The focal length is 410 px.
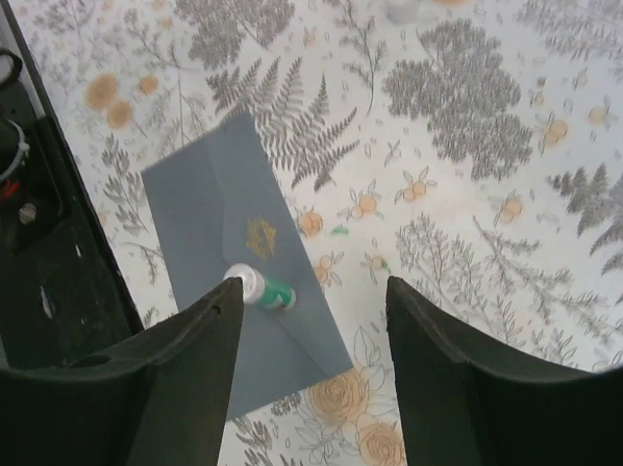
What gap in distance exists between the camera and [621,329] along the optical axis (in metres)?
0.225

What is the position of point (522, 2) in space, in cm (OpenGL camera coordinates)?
(15.3, 16.7, -29.2)

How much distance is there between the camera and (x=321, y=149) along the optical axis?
0.312 m

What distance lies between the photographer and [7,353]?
1.177ft

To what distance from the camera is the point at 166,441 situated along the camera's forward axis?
0.076 m

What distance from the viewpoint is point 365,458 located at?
0.249 meters

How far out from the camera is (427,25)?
0.311m

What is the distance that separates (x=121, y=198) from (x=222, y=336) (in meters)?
0.288

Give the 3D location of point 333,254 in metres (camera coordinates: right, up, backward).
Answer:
(0.016, -0.015, -0.288)

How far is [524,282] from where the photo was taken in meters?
0.246

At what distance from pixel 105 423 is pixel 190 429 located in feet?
0.130

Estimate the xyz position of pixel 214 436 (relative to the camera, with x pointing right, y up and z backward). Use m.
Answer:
(-0.026, -0.055, -0.111)

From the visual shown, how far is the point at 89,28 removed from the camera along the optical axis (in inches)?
17.17

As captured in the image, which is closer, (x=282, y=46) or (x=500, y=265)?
(x=500, y=265)

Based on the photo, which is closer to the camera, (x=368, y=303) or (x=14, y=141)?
(x=368, y=303)

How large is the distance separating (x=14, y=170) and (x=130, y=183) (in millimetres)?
129

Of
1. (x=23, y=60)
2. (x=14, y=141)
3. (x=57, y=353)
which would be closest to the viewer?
(x=57, y=353)

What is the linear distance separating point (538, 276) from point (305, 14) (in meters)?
0.278

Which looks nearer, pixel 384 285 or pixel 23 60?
pixel 384 285

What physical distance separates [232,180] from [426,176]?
0.493 ft

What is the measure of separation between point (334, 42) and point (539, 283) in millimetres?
239

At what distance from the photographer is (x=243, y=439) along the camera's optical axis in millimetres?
275

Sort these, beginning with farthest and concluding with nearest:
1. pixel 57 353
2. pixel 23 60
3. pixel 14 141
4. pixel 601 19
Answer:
1. pixel 23 60
2. pixel 14 141
3. pixel 57 353
4. pixel 601 19
